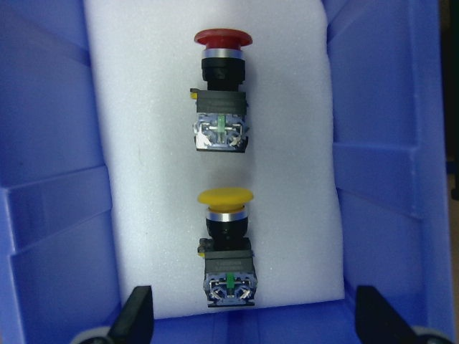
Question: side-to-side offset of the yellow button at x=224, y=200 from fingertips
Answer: 1.8 centimetres left

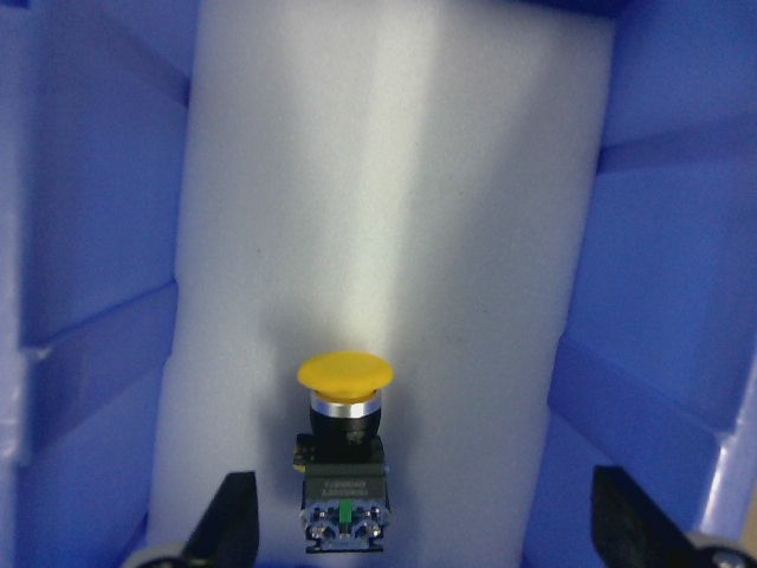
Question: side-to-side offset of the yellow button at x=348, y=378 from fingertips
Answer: 2.5 centimetres left

